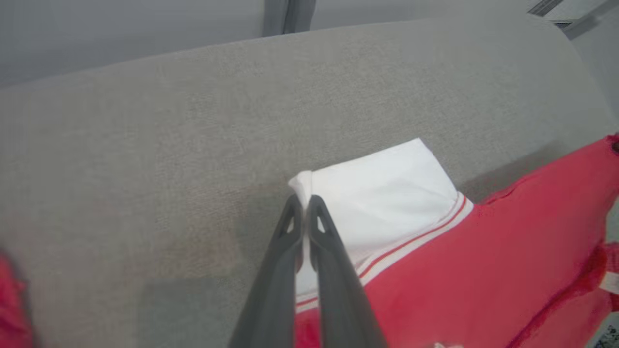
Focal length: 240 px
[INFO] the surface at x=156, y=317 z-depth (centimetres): 15
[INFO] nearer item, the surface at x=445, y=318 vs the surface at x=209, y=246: surface at x=209, y=246
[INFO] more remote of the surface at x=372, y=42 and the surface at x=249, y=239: surface at x=372, y=42
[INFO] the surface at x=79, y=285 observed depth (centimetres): 14
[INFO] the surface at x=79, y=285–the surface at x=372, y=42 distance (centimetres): 33
